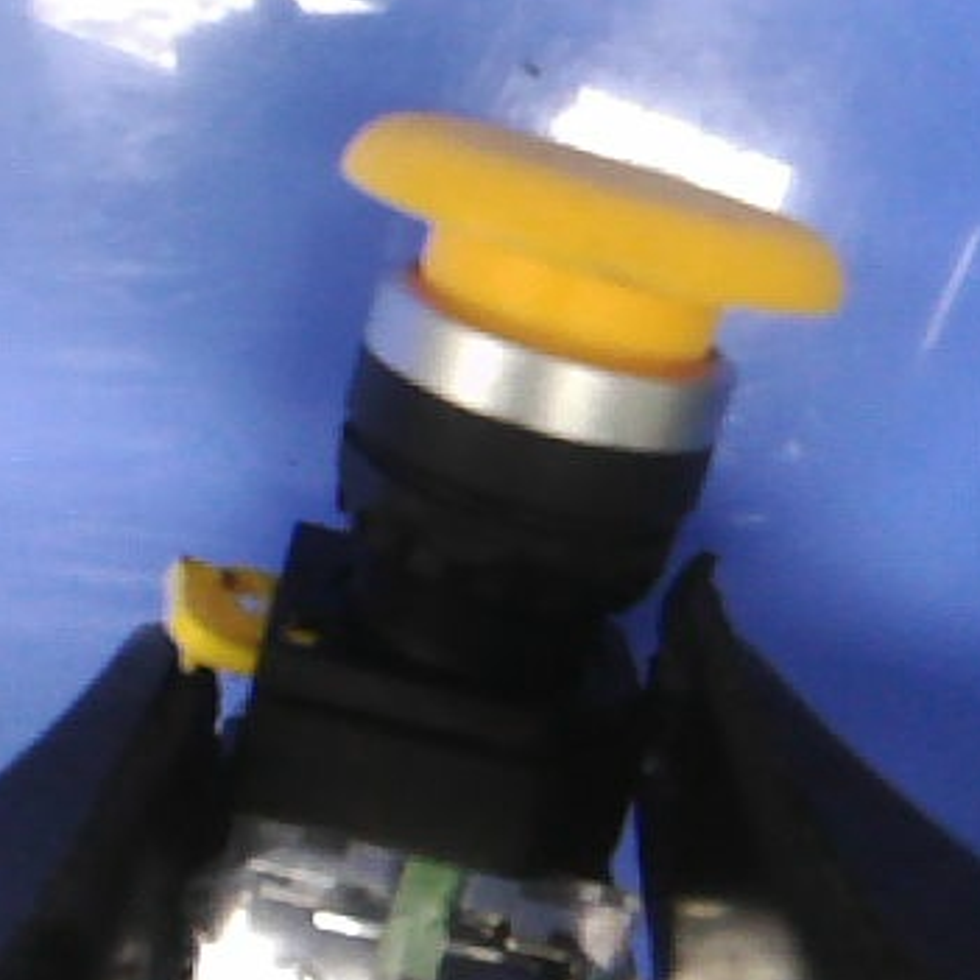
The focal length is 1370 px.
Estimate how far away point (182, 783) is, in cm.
10.7
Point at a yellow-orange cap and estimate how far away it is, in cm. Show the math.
Pixel: (576, 255)
Endpoints: (556, 353), (612, 162)
Size in the image = √((612 - 556)² + (353 - 162)²) = 199 px
Actual size ≈ 1.5 cm
Distance from the camera = focal length · actual size / size in the image = 1370 · 1.5 / 199 = 10.3 cm
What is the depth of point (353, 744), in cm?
10.8
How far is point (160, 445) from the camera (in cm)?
13.6
